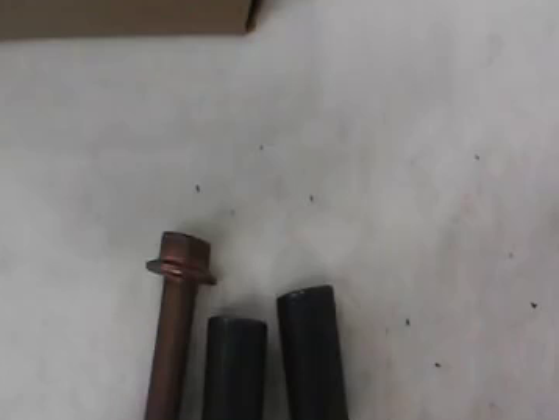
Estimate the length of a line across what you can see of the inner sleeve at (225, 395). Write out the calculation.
Real size ≈ 1.6 cm
Edge pixels: (203, 394), (265, 398)
Size in pixels = √((265 − 203)² + (398 − 394)²) = 62 px
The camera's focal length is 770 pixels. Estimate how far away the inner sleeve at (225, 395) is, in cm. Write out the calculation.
Depth = focal length × real size / size in pixels = 770 × 1.6 / 62 = 19.9 cm
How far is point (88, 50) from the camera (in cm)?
20.9
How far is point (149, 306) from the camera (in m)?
0.210
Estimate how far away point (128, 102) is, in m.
0.210
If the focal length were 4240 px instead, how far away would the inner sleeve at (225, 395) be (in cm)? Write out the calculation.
Depth = focal length × real size / size in pixels = 4240 × 1.6 / 62 = 109.4 cm
